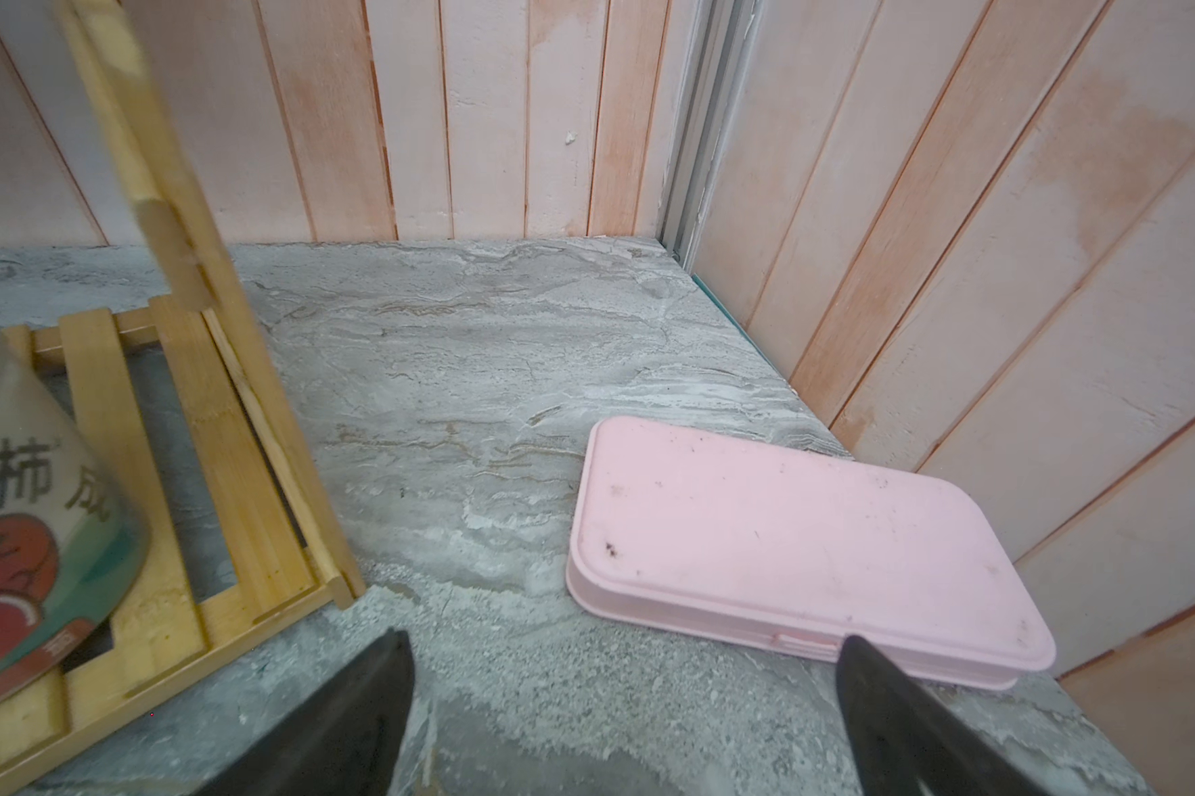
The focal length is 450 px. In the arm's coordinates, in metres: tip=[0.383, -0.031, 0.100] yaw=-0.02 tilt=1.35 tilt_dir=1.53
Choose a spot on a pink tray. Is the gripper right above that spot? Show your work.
Pink tray: pixel (759, 545)
Spot straight below the gripper: (588, 786)
Offset right in the picture: about 0.067 m
Offset up in the picture: about 0.073 m
Picture right, in the arm's axes = (cos(yaw), sin(yaw)) = (cos(-0.02), sin(-0.02)) = (1.000, -0.020)
Picture up, in the arm's axes = (-sin(yaw), cos(yaw)) = (0.020, 1.000)
Move = offset right * picture right + offset up * picture up = 0.067 * (1.000, -0.020) + 0.073 * (0.020, 1.000) = (0.068, 0.072) m
Goal = tip + move = (0.383, -0.031) + (0.068, 0.072) = (0.451, 0.041) m
Length of the move = sqrt(0.068^2 + 0.072^2) = 0.099 m
Lined up (within 0.02 m)? 0.099 >= 0.02, so no
